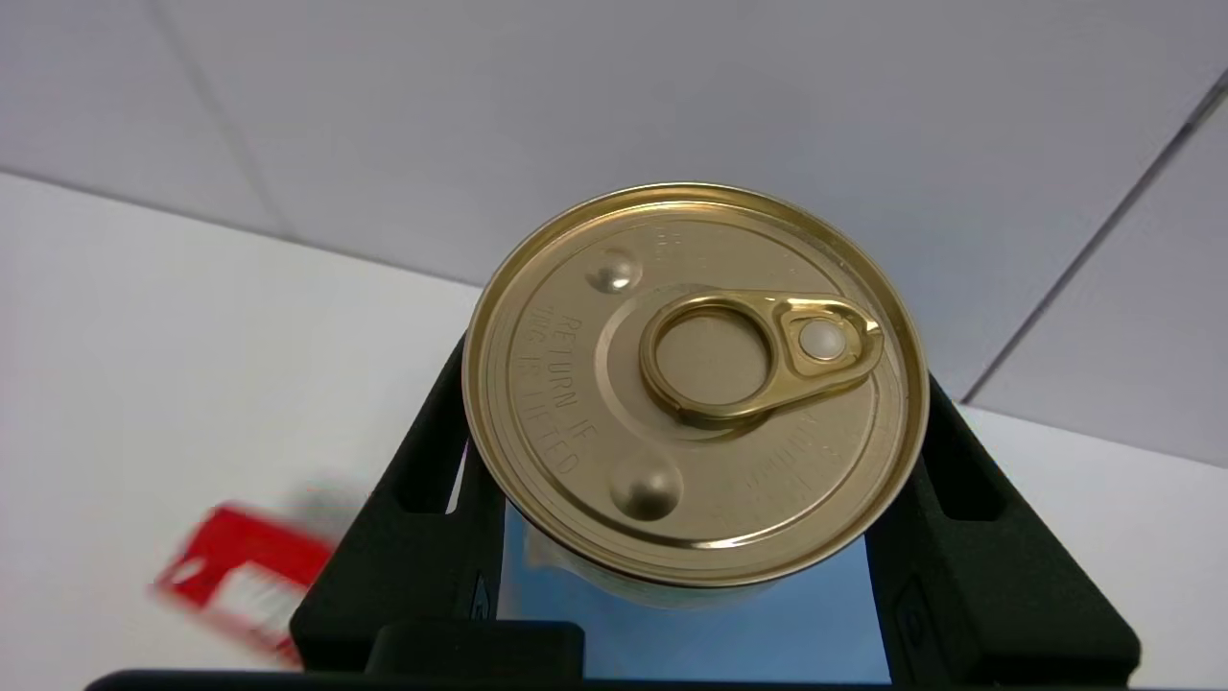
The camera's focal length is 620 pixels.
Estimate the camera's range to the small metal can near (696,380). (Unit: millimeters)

86 millimeters.

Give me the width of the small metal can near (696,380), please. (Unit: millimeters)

66 millimeters.

